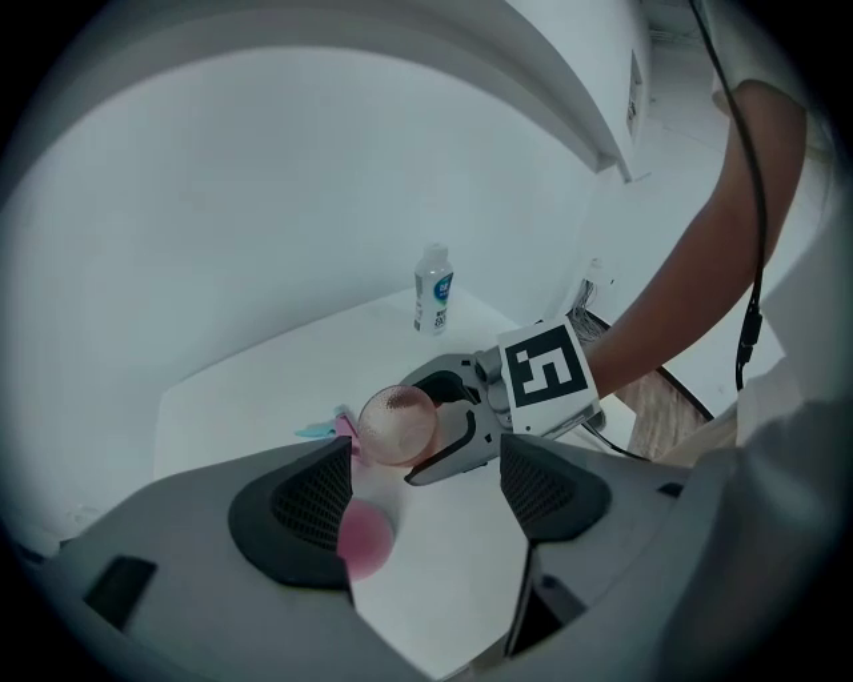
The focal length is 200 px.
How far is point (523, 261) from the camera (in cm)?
91.3
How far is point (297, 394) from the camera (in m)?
0.29
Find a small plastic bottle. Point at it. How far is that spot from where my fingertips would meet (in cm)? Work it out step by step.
Where the fingertips would meet: pixel (443, 432), depth ≈ 11.0 cm
Small plastic bottle: pixel (429, 287), depth ≈ 34.0 cm
Ahead = object depth - fingertip depth = 34.0 - 11.0 = 23.0 cm
Right of the fingertips ≈ -0.7 cm
Down from the fingertips ≈ -14.6 cm
Distance = sqrt(ahead^2 + right^2 + down^2) = sqrt(23.0^2 + (-0.7)^2 + (-14.6)^2) = 27.3 cm
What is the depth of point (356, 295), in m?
0.50
